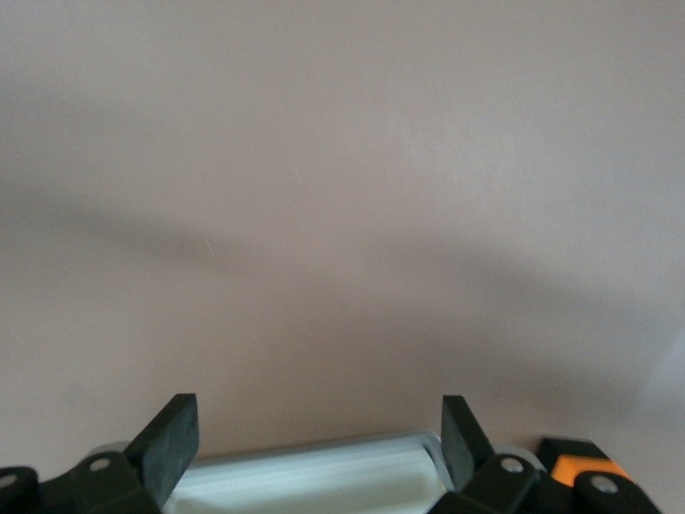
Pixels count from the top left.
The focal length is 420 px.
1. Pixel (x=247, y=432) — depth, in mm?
406 mm
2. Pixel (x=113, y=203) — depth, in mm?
324 mm
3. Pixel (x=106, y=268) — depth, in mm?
338 mm
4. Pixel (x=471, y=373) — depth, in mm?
429 mm
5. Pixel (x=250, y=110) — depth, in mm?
321 mm
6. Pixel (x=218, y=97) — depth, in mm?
315 mm
